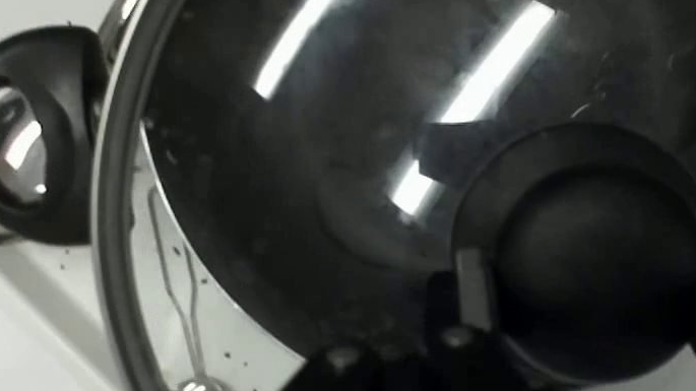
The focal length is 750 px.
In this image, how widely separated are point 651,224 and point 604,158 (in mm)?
19

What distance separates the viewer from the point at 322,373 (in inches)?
4.58

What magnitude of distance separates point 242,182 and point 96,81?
0.11 m

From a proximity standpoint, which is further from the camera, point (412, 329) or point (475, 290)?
point (412, 329)

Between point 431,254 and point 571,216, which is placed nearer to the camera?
point 571,216

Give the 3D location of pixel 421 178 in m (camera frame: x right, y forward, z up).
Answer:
(0.021, 0.213, 0.005)

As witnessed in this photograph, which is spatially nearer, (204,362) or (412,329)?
(412,329)

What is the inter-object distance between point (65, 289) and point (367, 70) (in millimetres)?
280

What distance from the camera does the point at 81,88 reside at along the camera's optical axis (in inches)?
11.59

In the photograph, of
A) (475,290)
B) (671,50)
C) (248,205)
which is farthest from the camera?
(248,205)

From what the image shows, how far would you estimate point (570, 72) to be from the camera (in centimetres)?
20.4

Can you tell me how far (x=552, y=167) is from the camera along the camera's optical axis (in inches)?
6.45

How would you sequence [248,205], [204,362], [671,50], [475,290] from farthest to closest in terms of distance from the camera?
1. [204,362]
2. [248,205]
3. [671,50]
4. [475,290]

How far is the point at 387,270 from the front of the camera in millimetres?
217

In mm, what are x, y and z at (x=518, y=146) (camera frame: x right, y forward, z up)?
(41, 175, 12)

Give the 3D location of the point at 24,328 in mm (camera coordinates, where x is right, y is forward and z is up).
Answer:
(-167, 416, -70)

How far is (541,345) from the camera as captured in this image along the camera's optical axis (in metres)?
0.16

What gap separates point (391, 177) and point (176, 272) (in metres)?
0.24

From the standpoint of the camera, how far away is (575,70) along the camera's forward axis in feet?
0.67

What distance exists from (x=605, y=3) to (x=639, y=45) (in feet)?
0.05

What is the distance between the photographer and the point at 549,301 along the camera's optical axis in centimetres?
15.4

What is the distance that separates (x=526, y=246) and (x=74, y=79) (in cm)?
20.1

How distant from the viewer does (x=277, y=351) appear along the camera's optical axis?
0.41m
